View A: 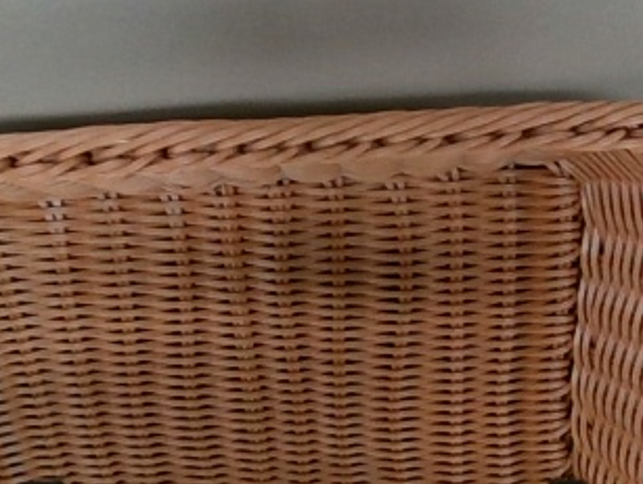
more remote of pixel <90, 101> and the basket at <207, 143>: Pixel <90, 101>
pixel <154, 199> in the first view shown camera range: 31.1 cm
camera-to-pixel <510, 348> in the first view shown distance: 33.4 cm
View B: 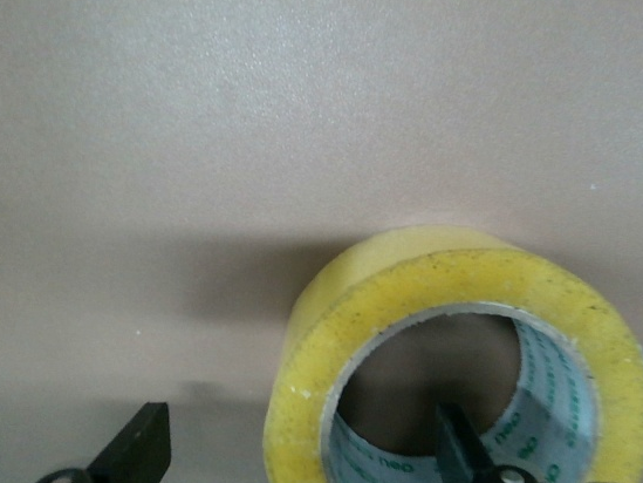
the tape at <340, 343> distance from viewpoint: 11.8 cm
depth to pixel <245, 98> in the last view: 15.3 cm
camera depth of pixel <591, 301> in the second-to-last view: 31.9 cm
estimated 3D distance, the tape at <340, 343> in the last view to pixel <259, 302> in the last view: 5.4 cm
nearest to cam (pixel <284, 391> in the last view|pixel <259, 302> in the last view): Pixel <284, 391> in the last view
